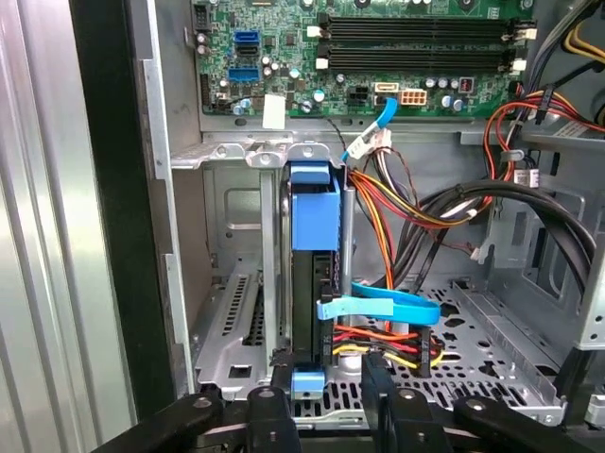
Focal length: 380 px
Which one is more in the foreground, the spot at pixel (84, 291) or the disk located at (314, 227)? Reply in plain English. Pretty sure it's the disk located at (314, 227).
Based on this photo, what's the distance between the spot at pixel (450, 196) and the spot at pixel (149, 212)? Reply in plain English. roughly 20.9 cm
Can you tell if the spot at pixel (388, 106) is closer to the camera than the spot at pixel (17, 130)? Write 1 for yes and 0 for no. 1
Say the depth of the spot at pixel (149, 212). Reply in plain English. Depth: 14.9 cm.
